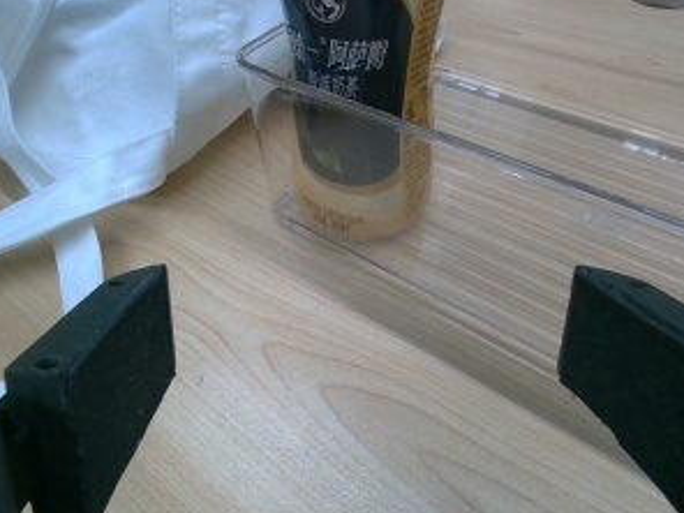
Relative to the camera, the counter at (320,421) sits at a depth of 0.168 meters.
Pixel (493,331) is farther from the camera than pixel (15,444) by 0.129 meters.
Along the camera's viewing axis, pixel (142,331) is 0.084 meters out.
Between pixel (470,102) and pixel (137,343), the one that lies farther from the camera is pixel (470,102).
The distance from the camera to pixel (544,56) comes out to 0.317 meters.
The depth of pixel (58,467) is 0.064 meters.
